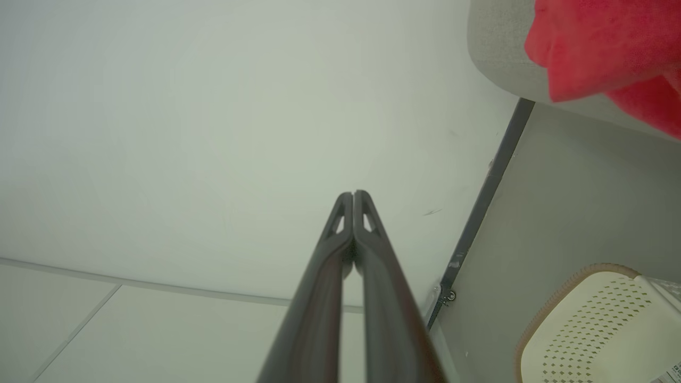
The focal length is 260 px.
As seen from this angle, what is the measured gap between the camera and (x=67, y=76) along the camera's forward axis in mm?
662

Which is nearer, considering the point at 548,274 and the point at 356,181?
the point at 548,274

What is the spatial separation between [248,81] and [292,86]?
0.381ft

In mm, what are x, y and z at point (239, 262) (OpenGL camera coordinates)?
(-393, -202, -1014)

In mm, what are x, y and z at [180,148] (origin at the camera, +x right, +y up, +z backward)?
(-478, 185, -778)

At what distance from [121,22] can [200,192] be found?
47.5 centimetres

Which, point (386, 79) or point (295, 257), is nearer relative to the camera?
point (386, 79)

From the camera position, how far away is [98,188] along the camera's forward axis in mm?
831

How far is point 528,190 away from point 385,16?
1.990ft

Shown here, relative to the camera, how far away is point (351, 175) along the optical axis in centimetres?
85.1

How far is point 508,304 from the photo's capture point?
769 mm

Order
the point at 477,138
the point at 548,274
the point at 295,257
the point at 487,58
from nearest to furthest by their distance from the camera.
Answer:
the point at 487,58, the point at 548,274, the point at 477,138, the point at 295,257

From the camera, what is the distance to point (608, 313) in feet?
1.488

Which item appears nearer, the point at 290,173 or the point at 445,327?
the point at 290,173

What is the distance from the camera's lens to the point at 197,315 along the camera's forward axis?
0.985 meters

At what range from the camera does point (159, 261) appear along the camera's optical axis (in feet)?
3.261

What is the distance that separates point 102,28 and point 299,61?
48.6 centimetres

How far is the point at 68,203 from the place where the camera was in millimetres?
854

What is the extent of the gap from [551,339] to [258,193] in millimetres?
833

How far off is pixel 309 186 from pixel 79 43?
69.5 centimetres

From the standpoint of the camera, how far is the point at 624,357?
43.9cm

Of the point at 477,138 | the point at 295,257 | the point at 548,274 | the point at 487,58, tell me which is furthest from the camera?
the point at 295,257

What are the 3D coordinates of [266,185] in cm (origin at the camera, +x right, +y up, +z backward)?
(-24.3, 8.0, -85.6)
